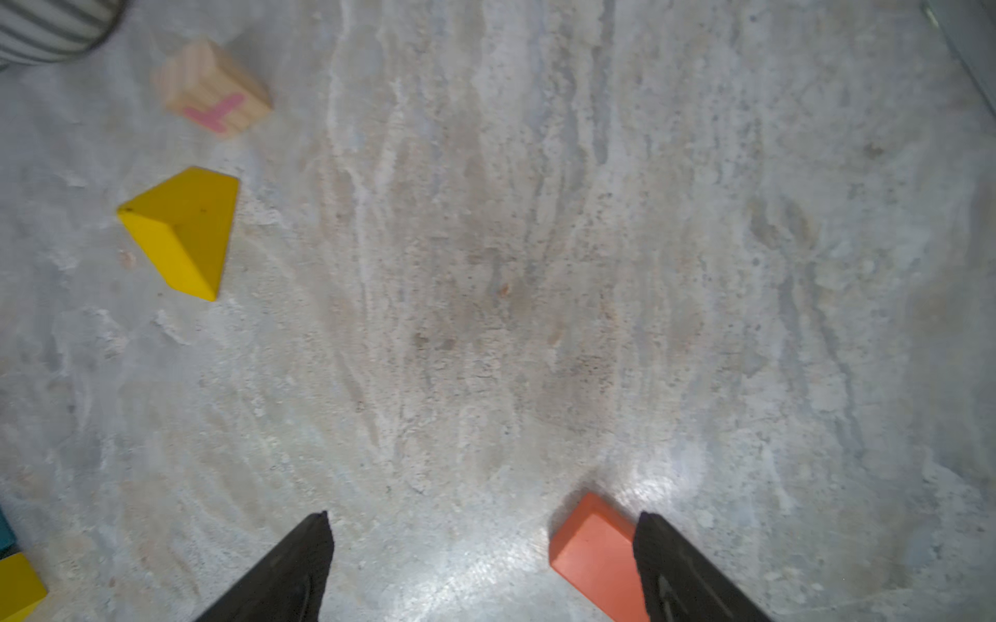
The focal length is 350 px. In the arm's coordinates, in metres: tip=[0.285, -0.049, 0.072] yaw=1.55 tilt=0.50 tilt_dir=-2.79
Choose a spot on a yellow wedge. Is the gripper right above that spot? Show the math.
Yellow wedge: pixel (183, 231)
Where the gripper would land: (502, 456)
Gap right in the picture ≈ -0.135 m
Gap up in the picture ≈ 0.093 m
Picture right, in the arm's axes = (cos(yaw), sin(yaw)) = (cos(1.55), sin(1.55)) = (0.021, 1.000)
Picture up, in the arm's axes = (-sin(yaw), cos(yaw)) = (-1.000, 0.021)
Move = gap right * picture right + gap up * picture up = -0.135 * (0.021, 1.000) + 0.093 * (-1.000, 0.021) = (-0.096, -0.133) m
New position = tip + move = (0.285, -0.049) + (-0.096, -0.133) = (0.189, -0.182) m
Length of the move = sqrt((-0.096)^2 + (-0.133)^2) = 0.164 m
Lined up (within 0.02 m)? 0.164 >= 0.02, so no
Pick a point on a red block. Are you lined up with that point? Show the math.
Red block: pixel (593, 550)
Where the gripper would land: (502, 456)
Gap right in the picture ≈ 0.038 m
Gap up in the picture ≈ -0.027 m
Picture right, in the arm's axes = (cos(yaw), sin(yaw)) = (cos(1.55), sin(1.55)) = (0.021, 1.000)
Picture up, in the arm's axes = (-sin(yaw), cos(yaw)) = (-1.000, 0.021)
Move = gap right * picture right + gap up * picture up = 0.038 * (0.021, 1.000) + (-0.027) * (-1.000, 0.021) = (0.028, 0.037) m
New position = tip + move = (0.285, -0.049) + (0.028, 0.037) = (0.313, -0.012) m
Length of the move = sqrt(0.028^2 + 0.037^2) = 0.046 m
Lined up (within 0.02 m)? 0.046 >= 0.02, so no
